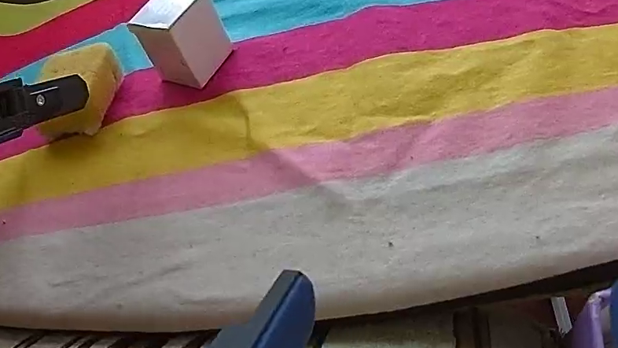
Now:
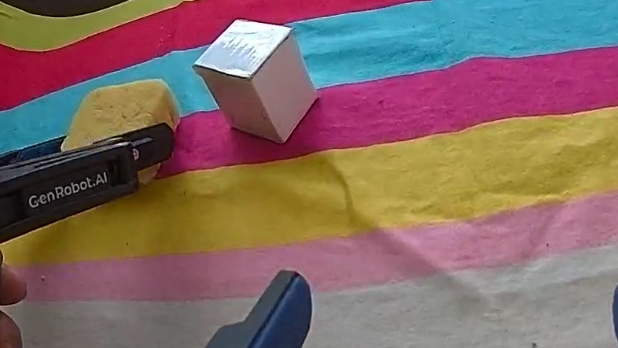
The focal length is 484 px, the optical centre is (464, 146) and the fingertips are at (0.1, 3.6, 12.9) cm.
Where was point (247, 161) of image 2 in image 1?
[172, 105]
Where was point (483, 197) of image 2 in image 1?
[359, 120]
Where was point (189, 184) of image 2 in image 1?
[124, 128]
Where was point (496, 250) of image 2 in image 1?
[365, 163]
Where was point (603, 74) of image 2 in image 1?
[486, 14]
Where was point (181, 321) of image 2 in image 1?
[109, 239]
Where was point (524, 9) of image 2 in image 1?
out of view
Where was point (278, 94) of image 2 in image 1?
[196, 45]
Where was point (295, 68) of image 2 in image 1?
[211, 23]
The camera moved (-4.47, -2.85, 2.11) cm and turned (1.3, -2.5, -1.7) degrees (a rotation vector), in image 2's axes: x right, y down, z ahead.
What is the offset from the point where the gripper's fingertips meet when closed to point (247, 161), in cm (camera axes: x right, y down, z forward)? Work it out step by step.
Same point in image 1: (172, 105)
Lens distortion: too large to triangulate
Depth ≈ 21.5 cm
Right of the camera ≈ -10.4 cm
Down from the camera ≈ 0.7 cm
Offset = (right, down, depth) - fingertips = (-10.4, 0.7, 21.5) - (0.1, 3.6, 12.9) = (-10.5, -2.9, 8.6) cm
Between the fingers? no
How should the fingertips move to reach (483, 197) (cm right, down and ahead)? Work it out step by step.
Same point in image 1: (359, 120)
Lens distortion: small
With the camera's turn undone = (359, 120) rotated by (-1.3, 2.5, 1.7) degrees = (382, 128)
Disparity in x = 382 - 483 = -101 px
Pixels from centre = 382 - 464 = -82 px
Depth = (focal length × move right - pixels from centre × move ahead) / disparity = (484 × (-4.47) - (-82) × 2.11) / (-101) = (-2163.48 - (-173.02)) / (-101) = -1990.46 / (-101) = 19.7 cm
Right of the camera = (x - centre x) × depth / focal length = (483 - 464) × 19.7 / 484 = 0.8 cm
Down from the camera = (y - centre y) × depth / focal length = (197 - 146) × 19.7 / 484 = 2.1 cm
Offset = (right, down, depth) - fingertips = (0.8, 2.1, 19.7) - (0.1, 3.6, 12.9) = (0.7, -1.5, 6.8) cm
Between the fingers? no
